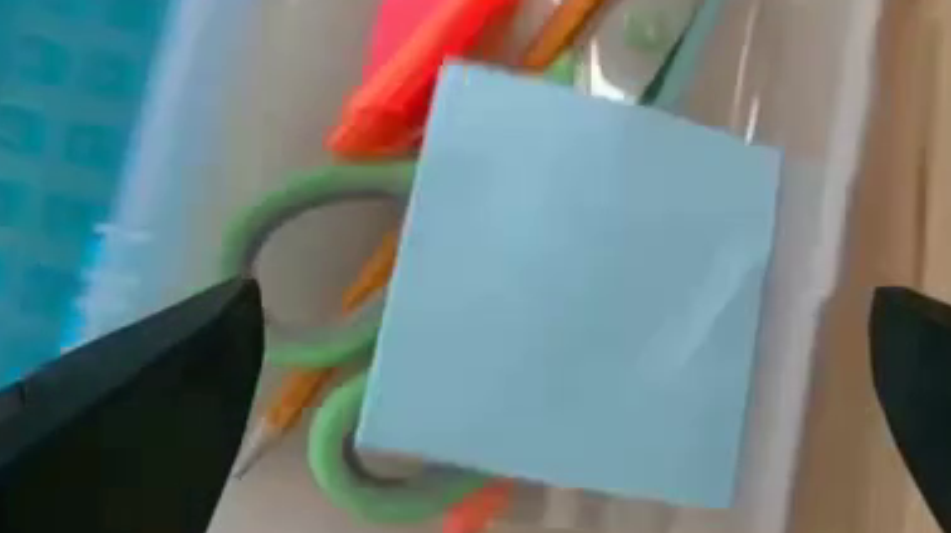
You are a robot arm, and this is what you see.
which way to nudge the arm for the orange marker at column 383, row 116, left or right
Left, that's it.
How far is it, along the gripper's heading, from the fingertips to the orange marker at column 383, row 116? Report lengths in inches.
The orange marker at column 383, row 116 is 2.4 in ahead.
